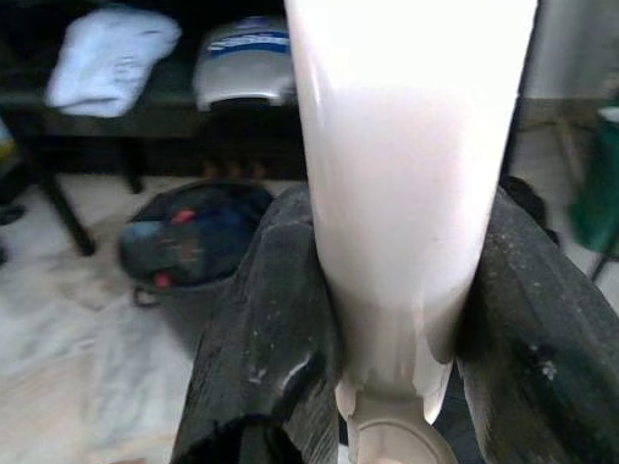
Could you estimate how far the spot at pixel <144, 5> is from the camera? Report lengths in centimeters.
94.1 cm.
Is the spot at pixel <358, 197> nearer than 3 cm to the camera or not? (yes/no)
No.
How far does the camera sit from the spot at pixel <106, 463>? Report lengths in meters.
0.880 m.
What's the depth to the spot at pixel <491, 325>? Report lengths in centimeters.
6.0 cm.
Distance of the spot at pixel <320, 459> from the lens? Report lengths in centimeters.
6.2 cm.
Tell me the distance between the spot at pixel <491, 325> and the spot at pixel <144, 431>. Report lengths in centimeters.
97.2 cm.
